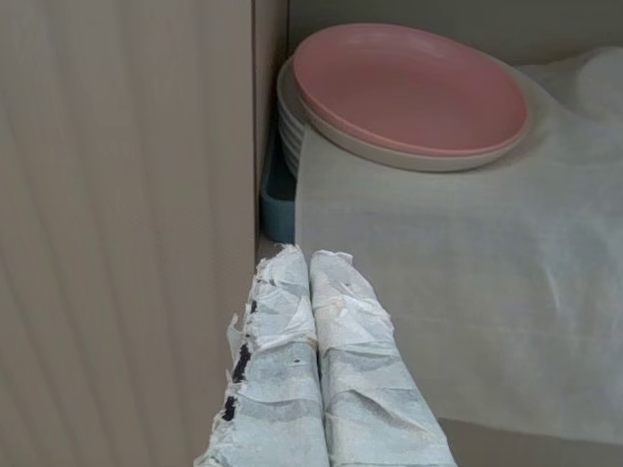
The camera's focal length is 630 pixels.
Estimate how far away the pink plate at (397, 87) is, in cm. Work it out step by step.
Physical size ≈ 20.1 cm
Endpoints: (293, 62), (527, 119)
Size in pixels = √((527 - 293)² + (119 - 62)²) = 241 px
Distance from the camera = focal length · physical size / size in pixels = 630 · 20.1 / 241 = 52.5 cm
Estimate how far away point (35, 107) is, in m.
0.415
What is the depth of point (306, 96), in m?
0.499
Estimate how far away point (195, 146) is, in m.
0.424
